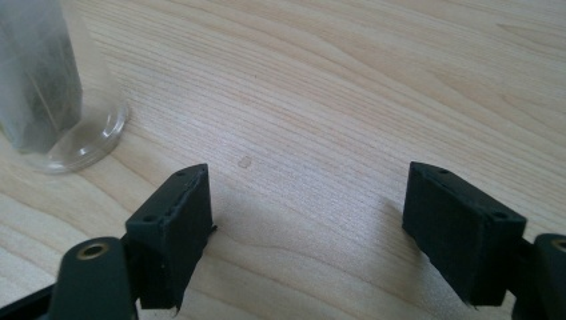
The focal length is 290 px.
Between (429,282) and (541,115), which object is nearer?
(429,282)

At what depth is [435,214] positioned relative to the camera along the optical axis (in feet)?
0.25

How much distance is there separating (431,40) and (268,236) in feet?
0.45

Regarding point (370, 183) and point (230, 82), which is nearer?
point (370, 183)

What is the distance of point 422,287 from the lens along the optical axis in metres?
0.09

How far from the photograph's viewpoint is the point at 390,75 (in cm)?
14.1

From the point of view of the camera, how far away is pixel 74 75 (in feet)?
0.33

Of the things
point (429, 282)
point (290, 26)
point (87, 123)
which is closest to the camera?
point (429, 282)

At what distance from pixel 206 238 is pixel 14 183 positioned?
82mm

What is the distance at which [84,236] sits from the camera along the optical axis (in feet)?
0.33

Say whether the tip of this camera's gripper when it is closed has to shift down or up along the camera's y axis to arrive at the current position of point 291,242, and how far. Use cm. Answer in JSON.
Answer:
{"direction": "down", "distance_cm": 2.0}

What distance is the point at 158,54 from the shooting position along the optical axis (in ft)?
0.49

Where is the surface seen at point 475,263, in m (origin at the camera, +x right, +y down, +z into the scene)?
(0.042, 0.022, 0.062)

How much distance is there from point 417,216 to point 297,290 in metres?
0.04

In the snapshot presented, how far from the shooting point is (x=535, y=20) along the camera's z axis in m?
0.16

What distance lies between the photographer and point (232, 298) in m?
0.09

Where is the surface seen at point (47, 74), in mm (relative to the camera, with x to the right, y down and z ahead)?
(-73, -27, 90)

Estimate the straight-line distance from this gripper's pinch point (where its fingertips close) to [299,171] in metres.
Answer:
0.005

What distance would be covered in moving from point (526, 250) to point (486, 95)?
100 millimetres

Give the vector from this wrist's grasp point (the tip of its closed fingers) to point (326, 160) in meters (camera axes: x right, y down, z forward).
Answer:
(0.009, -0.008, 0.005)

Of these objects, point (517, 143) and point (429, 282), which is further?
point (517, 143)

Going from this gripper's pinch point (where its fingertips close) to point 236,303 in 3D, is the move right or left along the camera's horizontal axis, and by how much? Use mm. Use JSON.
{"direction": "left", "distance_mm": 23}

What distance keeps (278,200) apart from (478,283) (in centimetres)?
6.5

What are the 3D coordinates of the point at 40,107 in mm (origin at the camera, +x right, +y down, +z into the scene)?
(-79, -18, 94)

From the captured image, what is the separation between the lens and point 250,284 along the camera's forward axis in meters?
0.09

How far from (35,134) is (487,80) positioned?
7.57 inches

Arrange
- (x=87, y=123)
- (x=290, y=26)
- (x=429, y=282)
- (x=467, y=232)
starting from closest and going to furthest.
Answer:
(x=467, y=232)
(x=429, y=282)
(x=87, y=123)
(x=290, y=26)
